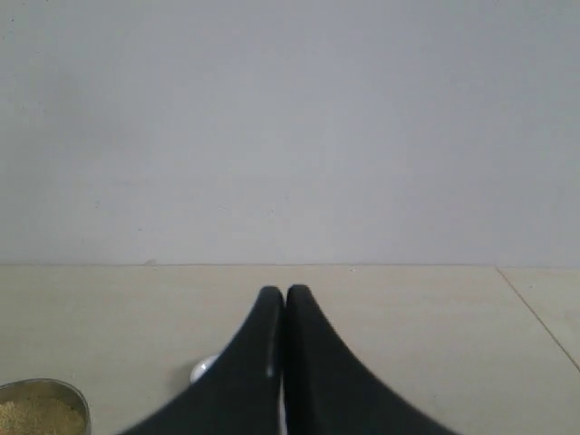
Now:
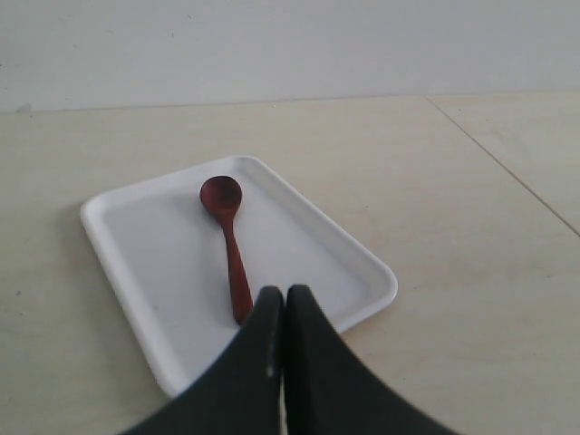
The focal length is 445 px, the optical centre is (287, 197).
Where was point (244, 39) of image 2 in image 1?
[330, 216]
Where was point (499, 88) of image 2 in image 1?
[572, 264]
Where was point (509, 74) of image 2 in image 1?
out of view
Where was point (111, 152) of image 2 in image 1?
[215, 311]
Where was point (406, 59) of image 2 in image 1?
[476, 236]
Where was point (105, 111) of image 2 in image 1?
[212, 267]
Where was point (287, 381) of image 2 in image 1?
on the gripper
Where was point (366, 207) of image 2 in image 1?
[434, 394]
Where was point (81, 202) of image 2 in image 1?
[190, 362]
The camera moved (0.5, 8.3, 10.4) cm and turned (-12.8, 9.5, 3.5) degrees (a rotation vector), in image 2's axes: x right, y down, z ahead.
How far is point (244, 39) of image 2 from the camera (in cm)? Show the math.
Same point in image 1: (330, 216)
Lens distortion: small
Corrected for the turn = (330, 216) rotated by (12.8, -9.5, -3.5) degrees = (254, 115)
Shift in y = 115 - 39 = 76 px
Pixels from centre = 115 - 197 = -82 px
Depth = (focal length · move down - pixels from centre · move ahead) / shift = (445 · 8.3 - (-82) · 10.4) / 76 = (3693.5 - (-852.8)) / 76 = 4546.3 / 76 = 59.8 cm
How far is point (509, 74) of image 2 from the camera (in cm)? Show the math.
Same point in image 1: out of view, so can't triangulate
Estimated depth ≈ 70.5 cm
